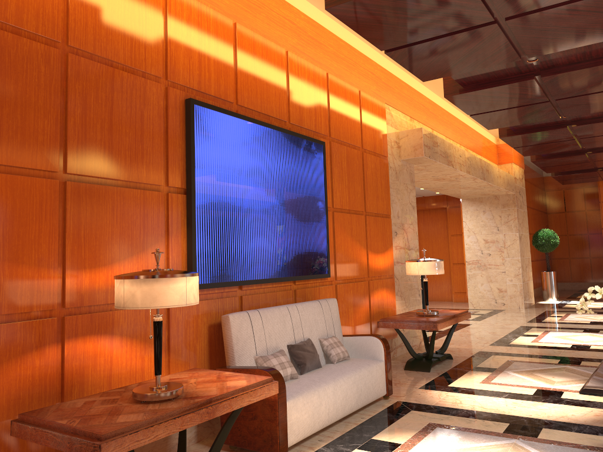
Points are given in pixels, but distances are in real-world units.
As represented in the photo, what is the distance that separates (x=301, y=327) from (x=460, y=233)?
1095cm

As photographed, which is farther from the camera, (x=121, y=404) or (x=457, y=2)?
(x=457, y=2)

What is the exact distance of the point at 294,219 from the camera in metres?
5.02

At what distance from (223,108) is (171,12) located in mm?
820

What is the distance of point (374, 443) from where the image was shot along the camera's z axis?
373cm

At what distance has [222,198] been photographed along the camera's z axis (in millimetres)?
4190

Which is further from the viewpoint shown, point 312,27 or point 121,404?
point 312,27

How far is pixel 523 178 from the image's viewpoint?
536 inches

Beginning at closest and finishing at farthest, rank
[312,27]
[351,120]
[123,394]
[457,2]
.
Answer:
1. [123,394]
2. [457,2]
3. [312,27]
4. [351,120]

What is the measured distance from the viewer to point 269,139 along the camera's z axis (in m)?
4.80

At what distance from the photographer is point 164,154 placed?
12.5 ft

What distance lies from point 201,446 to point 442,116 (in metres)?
7.35

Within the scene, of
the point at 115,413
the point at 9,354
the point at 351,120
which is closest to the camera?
the point at 115,413

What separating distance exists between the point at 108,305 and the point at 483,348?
5711mm

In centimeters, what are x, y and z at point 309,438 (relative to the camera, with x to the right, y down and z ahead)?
(6, 173, 387)

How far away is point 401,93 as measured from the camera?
7.87 m

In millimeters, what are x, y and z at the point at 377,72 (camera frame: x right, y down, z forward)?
(1050, -1834, 7188)

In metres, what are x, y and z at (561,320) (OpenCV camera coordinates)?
(4.99, 2.21, 10.01)

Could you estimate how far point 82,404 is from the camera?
2.74 metres

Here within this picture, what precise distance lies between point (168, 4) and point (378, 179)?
373 cm

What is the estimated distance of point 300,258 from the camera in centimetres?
504

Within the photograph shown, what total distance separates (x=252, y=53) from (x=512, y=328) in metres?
7.07

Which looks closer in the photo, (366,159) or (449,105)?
(366,159)
